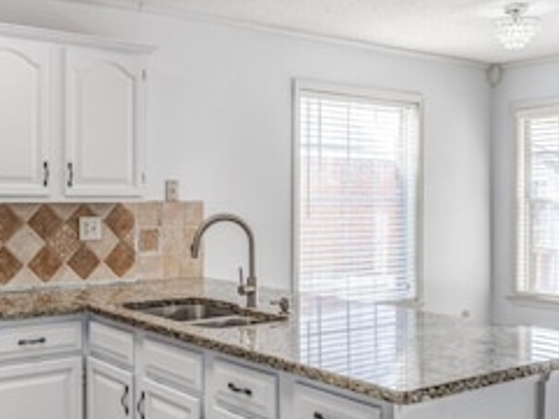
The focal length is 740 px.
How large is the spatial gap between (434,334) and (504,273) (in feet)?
12.0

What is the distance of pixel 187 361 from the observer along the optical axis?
7.94 feet

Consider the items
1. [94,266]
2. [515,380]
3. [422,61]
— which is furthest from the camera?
[422,61]

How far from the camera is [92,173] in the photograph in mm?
3307

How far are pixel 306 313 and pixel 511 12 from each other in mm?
2238

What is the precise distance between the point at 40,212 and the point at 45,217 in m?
0.03

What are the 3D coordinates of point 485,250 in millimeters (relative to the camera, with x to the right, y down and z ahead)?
(1535, 310, 5863)

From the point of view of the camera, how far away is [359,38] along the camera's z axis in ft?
15.8

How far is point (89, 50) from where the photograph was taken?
3286mm

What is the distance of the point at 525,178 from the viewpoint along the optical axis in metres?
5.80

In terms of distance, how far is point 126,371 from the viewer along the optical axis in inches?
108

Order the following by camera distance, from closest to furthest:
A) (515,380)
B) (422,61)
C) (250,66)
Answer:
(515,380), (250,66), (422,61)

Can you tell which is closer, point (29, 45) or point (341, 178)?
point (29, 45)

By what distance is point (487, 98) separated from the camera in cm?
589

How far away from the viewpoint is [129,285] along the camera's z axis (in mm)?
3679

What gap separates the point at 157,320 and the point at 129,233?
127 cm

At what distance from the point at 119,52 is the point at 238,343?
1.76m

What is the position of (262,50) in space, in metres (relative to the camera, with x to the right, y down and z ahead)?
(-0.12, -0.95, 4.42)

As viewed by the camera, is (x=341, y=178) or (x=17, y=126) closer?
(x=17, y=126)

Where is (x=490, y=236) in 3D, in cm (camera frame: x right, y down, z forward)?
(158, 21, 591)

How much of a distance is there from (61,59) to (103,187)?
0.61 m

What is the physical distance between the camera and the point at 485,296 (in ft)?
19.3

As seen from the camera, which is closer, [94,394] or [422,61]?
[94,394]
